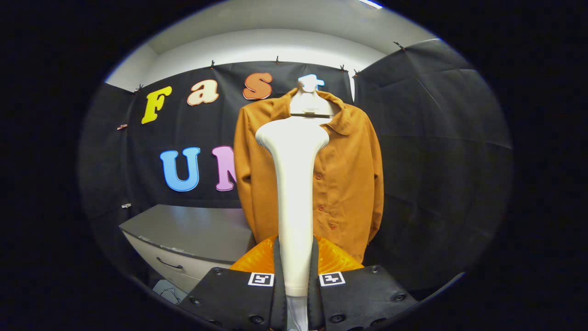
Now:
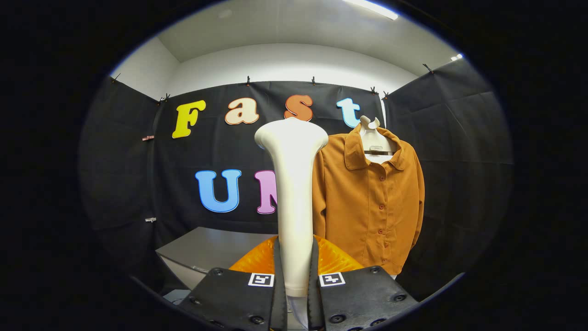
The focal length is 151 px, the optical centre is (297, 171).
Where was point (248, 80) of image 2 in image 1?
[212, 64]
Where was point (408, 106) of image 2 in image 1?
[377, 81]
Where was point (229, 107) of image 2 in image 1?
[192, 90]
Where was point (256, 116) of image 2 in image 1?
[216, 96]
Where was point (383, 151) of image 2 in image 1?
[323, 115]
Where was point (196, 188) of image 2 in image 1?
[161, 168]
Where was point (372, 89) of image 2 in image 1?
[341, 67]
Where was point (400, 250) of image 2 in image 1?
[354, 234]
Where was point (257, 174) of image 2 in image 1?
[214, 151]
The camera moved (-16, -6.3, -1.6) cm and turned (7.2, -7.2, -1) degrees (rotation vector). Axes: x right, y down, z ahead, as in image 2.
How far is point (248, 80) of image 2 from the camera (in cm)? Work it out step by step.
In image 1: (212, 64)
Lens distortion: too large to triangulate
Estimated depth ≈ 93.3 cm
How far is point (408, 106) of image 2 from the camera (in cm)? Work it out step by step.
In image 1: (377, 81)
Lens distortion: too large to triangulate
Estimated depth ≈ 83.7 cm
